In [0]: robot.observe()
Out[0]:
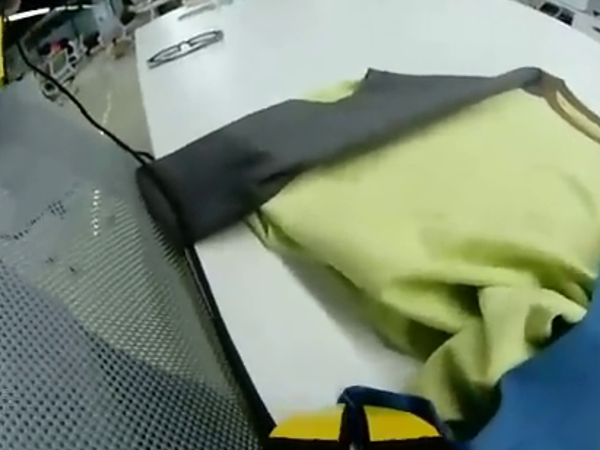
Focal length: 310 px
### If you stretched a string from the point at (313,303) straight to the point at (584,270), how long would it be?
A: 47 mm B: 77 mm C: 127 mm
C: 127 mm

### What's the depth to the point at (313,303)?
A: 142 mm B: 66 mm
A: 142 mm

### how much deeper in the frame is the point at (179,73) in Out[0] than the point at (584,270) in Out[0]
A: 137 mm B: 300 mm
B: 300 mm

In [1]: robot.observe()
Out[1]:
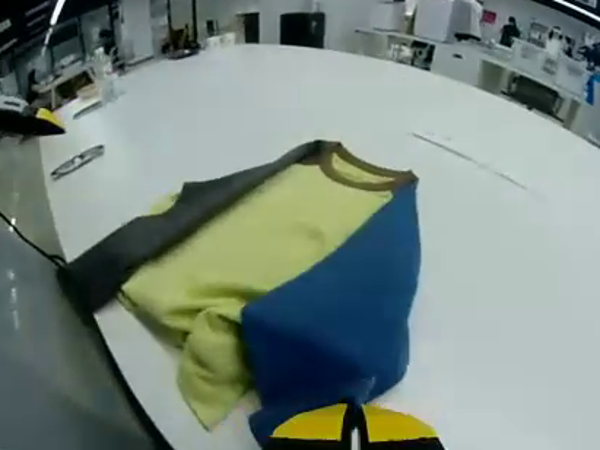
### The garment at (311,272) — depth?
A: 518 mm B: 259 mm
B: 259 mm

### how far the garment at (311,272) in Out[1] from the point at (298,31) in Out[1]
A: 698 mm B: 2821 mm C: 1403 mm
B: 2821 mm

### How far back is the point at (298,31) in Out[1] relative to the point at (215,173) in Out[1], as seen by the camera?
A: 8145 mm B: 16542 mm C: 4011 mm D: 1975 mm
D: 1975 mm

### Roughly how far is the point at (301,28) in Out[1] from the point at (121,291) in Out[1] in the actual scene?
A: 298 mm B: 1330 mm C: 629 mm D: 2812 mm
D: 2812 mm

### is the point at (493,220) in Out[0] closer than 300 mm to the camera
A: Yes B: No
A: Yes

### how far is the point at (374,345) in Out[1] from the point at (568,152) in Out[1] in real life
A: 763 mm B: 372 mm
A: 763 mm

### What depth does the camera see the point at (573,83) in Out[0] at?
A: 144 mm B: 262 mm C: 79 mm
B: 262 mm

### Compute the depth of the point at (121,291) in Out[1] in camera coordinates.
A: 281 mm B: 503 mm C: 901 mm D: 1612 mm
A: 281 mm

